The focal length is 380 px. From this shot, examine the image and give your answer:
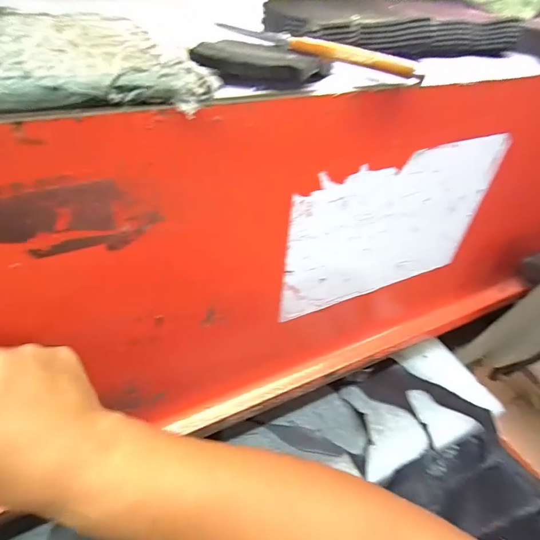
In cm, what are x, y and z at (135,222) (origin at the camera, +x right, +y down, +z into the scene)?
(-8.7, -3.1, 24.5)

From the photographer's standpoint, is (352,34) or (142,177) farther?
(352,34)

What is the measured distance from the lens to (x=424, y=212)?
392 millimetres

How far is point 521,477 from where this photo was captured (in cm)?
47.8

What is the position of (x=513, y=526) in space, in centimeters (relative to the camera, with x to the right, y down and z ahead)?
(27.8, 29.2, 43.1)

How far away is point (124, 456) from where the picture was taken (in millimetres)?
212

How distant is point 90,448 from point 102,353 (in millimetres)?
124

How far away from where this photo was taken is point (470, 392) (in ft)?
1.766

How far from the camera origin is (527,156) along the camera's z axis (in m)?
0.472

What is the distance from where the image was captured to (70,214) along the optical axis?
0.223 meters

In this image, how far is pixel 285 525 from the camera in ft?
0.699

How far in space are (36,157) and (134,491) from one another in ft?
0.604

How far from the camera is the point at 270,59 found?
0.817 ft

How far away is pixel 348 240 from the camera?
1.180ft

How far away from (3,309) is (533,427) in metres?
2.046

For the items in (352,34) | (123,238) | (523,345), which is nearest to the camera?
(123,238)

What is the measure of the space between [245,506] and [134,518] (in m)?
0.059

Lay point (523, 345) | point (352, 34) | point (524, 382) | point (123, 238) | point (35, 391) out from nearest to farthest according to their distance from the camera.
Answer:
point (35, 391)
point (123, 238)
point (352, 34)
point (523, 345)
point (524, 382)

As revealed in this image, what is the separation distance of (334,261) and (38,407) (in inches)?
10.42

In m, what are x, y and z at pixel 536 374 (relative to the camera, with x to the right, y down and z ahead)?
(1.191, 0.466, 1.690)

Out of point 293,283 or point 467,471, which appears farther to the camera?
point 467,471

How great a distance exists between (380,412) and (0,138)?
0.498 m

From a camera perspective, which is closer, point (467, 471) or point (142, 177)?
point (142, 177)
